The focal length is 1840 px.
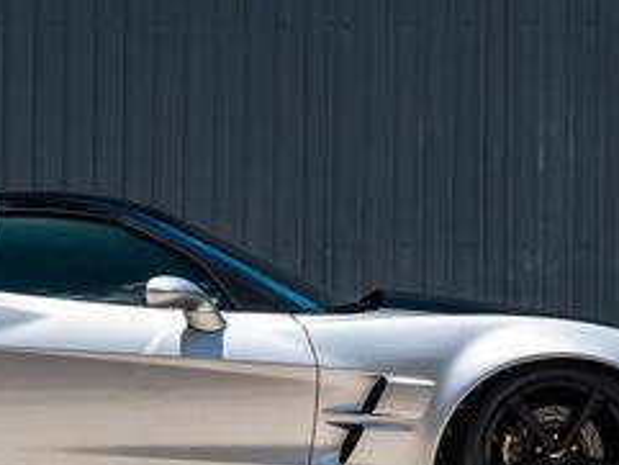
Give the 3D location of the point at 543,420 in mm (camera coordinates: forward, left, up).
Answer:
(6595, -822, -663)

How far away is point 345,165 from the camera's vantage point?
10.0 metres

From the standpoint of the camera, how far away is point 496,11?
10154 mm

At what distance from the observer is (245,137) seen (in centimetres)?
1001

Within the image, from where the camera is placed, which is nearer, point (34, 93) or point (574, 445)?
point (574, 445)

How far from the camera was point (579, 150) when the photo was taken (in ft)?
33.2

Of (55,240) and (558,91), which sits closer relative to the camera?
(55,240)

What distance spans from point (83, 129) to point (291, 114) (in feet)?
3.70

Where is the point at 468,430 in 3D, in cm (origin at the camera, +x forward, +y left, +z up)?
(650, -55, -69)

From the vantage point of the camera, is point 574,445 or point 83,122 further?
point 83,122

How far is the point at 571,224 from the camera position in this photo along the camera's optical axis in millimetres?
10085

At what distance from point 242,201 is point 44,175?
1080 millimetres

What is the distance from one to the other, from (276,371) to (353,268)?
12.0 feet

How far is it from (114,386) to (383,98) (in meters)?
4.10

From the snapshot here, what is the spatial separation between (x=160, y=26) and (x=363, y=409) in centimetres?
412

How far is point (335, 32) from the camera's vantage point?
10076mm

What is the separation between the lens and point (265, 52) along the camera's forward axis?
33.0ft

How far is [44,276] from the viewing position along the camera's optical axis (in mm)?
6519

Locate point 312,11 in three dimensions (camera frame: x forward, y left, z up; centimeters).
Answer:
(1008, -1, 120)

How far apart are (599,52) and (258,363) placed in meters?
4.41

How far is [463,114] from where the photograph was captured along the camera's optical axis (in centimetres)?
1009
